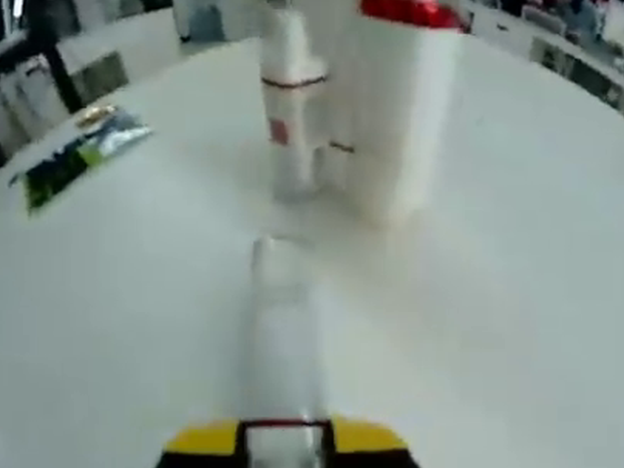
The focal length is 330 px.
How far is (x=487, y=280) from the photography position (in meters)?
0.17

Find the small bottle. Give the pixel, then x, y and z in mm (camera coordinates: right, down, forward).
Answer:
[292,96], at (-9, -71, 155)

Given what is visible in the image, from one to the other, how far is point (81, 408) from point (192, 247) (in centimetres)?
11.5

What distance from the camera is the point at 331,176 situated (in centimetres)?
21.5

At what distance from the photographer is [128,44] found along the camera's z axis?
55.94 inches

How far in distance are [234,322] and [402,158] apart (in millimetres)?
118

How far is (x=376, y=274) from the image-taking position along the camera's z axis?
0.572 feet

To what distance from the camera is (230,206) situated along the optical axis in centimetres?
21.0

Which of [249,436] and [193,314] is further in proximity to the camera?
[193,314]

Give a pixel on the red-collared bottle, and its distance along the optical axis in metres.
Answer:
[394, 96], 0.129 metres

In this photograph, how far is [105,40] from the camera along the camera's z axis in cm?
131.1

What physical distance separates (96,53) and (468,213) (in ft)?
6.52

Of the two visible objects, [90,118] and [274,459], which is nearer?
[274,459]

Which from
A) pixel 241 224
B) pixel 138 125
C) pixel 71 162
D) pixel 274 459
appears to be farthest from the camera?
pixel 138 125

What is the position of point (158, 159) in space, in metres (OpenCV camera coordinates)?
(-0.130, -0.068, 0.252)

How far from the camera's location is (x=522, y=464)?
0.10 meters

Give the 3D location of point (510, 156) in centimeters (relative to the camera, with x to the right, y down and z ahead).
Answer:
(19.2, -8.1, 26.5)

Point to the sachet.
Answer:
[76,158]

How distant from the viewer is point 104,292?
16.4 cm

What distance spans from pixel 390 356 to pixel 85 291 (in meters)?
0.18
